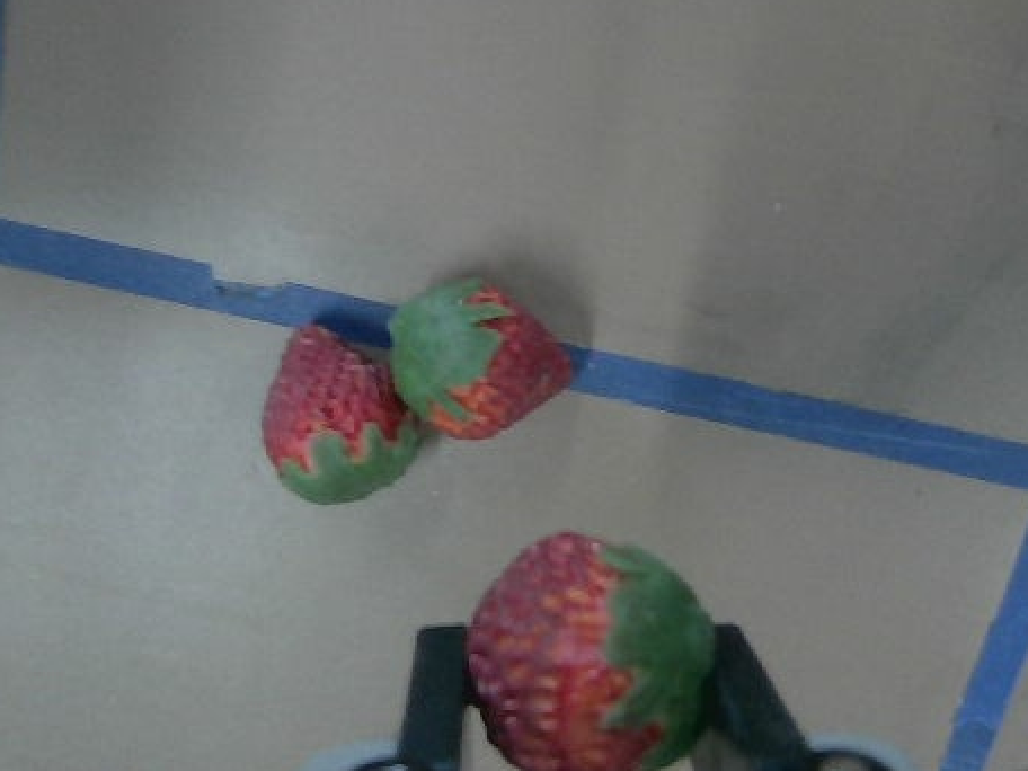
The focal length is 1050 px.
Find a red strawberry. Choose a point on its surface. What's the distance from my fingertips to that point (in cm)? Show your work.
Where the fingertips would meet: at (581, 691), depth ≈ 16.0 cm
Red strawberry: at (591, 639), depth ≈ 13.0 cm
Ahead = object depth - fingertip depth = 13.0 - 16.0 = -3.0 cm
Right of the fingertips ≈ -0.1 cm
Down from the fingertips ≈ -1.8 cm
Straight-line distance = sqrt(ahead^2 + right^2 + down^2) = sqrt((-3.0)^2 + (-0.1)^2 + (-1.8)^2) = 3.5 cm
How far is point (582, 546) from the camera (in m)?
0.14
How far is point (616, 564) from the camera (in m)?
0.14
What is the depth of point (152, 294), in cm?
22.4
